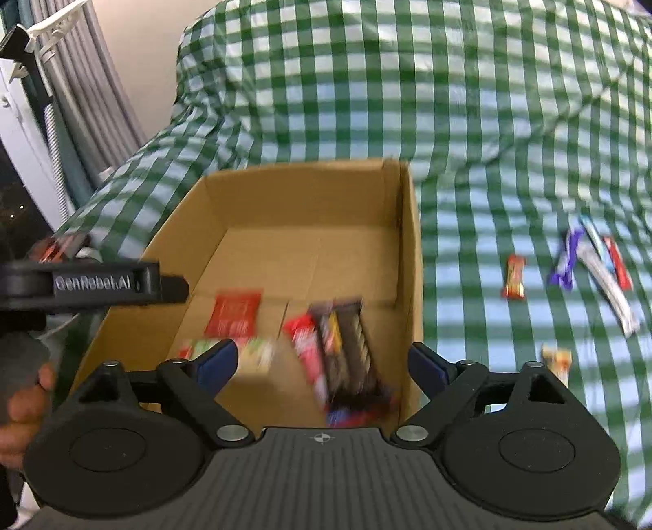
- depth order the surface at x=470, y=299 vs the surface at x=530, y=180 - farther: the surface at x=530, y=180
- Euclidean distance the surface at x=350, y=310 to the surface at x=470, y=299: 15.7 cm
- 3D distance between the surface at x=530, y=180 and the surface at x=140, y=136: 110.7 cm
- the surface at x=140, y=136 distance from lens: 82.5 cm
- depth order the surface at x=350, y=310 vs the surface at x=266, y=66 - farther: the surface at x=266, y=66
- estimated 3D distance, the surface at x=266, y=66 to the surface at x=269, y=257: 38.5 cm
